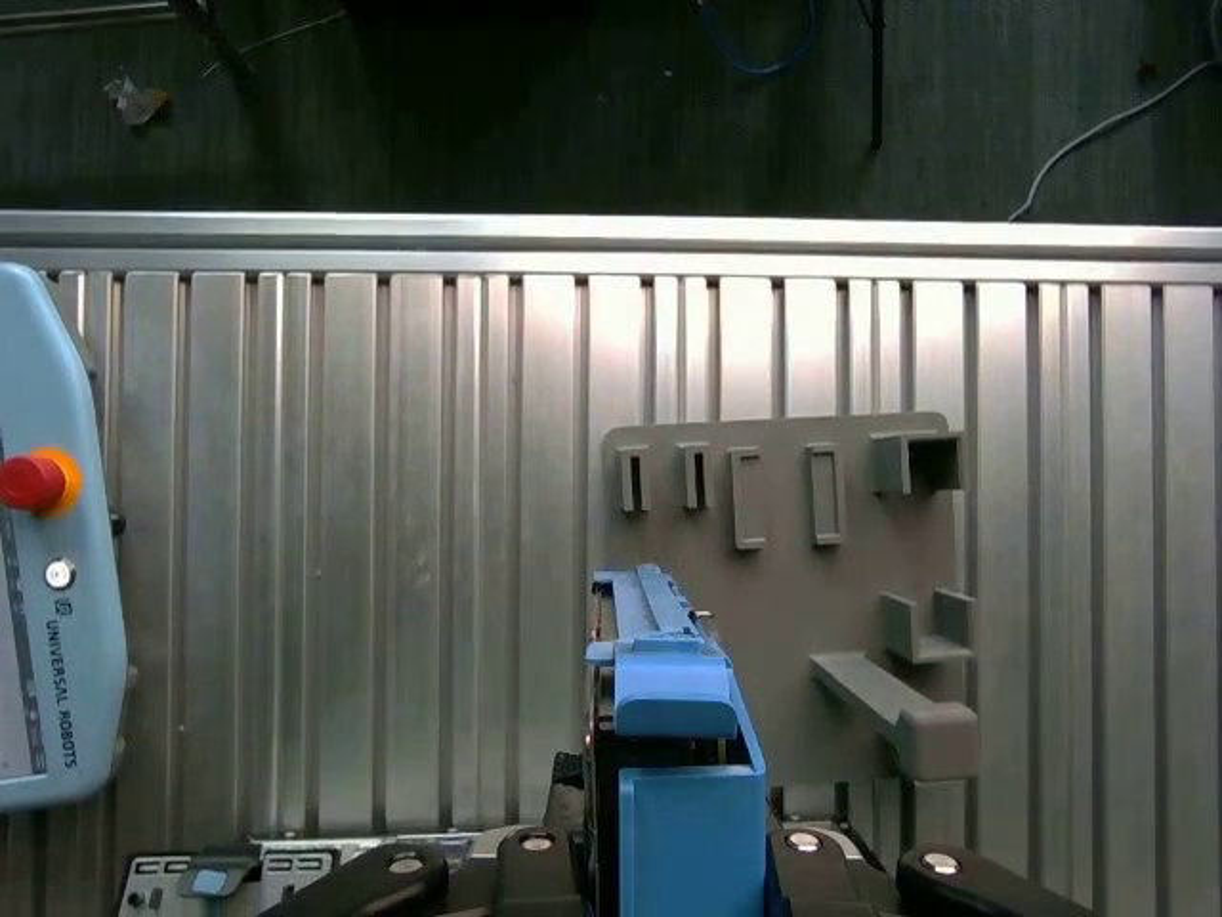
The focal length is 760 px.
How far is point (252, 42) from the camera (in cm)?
129.0
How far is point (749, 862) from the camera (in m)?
0.11
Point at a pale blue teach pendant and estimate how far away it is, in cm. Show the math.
Pixel: (48, 633)
Edges: (63, 323), (63, 803)
Size in pixels = 803 - 323 = 480 px
Physical size ≈ 25.8 cm
Depth = focal length * physical size / size in pixels = 760 * 25.8 / 480 = 40.9 cm
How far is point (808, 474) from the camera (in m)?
0.45
